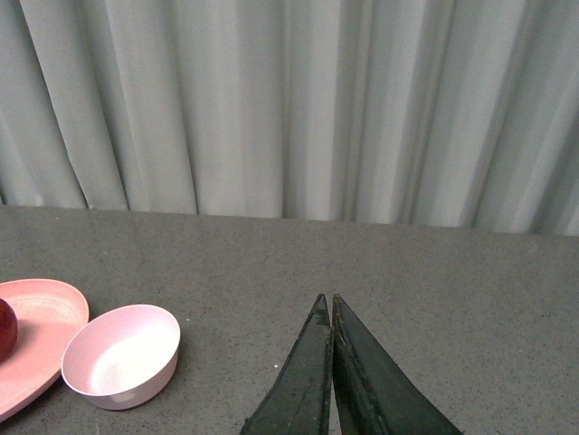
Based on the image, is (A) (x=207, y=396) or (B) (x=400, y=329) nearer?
(A) (x=207, y=396)

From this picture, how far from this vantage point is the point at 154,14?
1.784 ft

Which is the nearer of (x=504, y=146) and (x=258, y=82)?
(x=258, y=82)

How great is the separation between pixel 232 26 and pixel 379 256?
43.6 centimetres

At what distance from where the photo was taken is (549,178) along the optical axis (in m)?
0.65

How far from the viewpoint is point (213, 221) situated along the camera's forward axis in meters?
0.71

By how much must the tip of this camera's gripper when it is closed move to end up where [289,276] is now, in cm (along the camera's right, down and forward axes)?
(-0.9, 6.4, 46.6)

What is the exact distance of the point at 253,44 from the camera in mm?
565

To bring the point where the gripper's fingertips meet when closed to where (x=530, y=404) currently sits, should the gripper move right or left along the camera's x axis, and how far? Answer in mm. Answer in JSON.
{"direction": "right", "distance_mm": 250}

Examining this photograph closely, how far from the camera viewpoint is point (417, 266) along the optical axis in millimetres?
592

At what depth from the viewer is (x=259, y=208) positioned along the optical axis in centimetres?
72.6

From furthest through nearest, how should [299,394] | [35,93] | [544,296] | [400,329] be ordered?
1. [35,93]
2. [544,296]
3. [400,329]
4. [299,394]

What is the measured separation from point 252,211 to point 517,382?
1.672ft

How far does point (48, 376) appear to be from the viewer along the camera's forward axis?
405 mm

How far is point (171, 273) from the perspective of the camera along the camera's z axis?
57.3cm

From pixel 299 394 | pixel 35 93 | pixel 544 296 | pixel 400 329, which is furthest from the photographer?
pixel 35 93

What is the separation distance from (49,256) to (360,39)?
63.9cm

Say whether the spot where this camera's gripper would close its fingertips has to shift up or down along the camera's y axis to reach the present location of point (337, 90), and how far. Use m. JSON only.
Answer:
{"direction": "up", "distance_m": 0.243}

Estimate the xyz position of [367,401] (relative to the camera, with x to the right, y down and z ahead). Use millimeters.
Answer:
(14, 32, 64)

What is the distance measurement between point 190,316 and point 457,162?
53.5 centimetres

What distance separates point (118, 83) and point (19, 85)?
168 mm

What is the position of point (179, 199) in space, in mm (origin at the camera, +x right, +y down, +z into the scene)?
(-221, -44, 720)

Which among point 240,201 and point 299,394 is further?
point 240,201

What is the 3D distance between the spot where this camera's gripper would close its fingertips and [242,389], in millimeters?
342

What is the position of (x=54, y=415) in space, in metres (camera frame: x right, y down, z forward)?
(-0.244, 0.201, 0.370)

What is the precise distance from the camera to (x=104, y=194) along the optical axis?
0.72 metres

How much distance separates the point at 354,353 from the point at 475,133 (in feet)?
2.16
